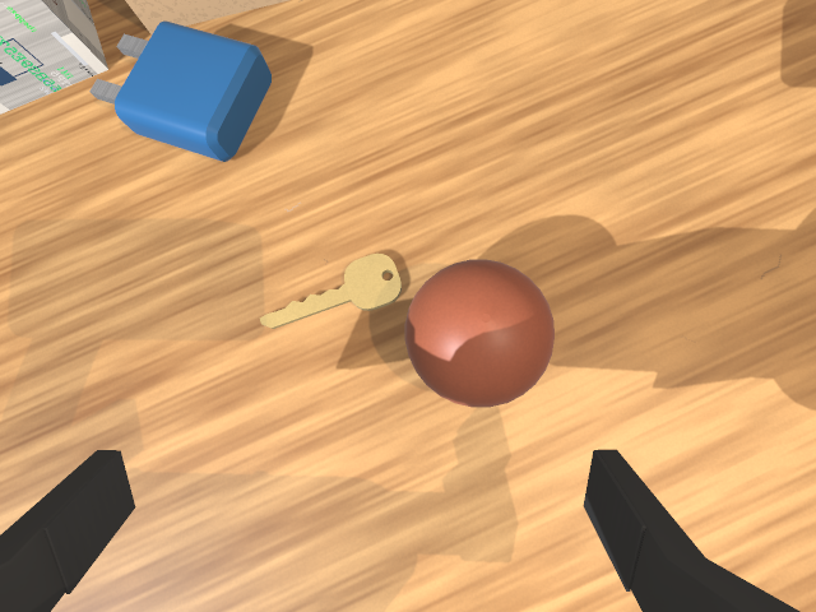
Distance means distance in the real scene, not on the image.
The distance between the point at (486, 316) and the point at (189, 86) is 13.8 cm.
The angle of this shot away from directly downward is 14°.
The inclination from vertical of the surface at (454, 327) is 67°.
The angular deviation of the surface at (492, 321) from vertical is 83°.
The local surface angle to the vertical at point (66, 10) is 0°.
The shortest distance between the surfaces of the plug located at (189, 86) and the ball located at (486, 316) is 9.4 cm.
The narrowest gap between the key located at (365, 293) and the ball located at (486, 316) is 1.4 cm.
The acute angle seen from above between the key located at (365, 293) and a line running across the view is 19°.
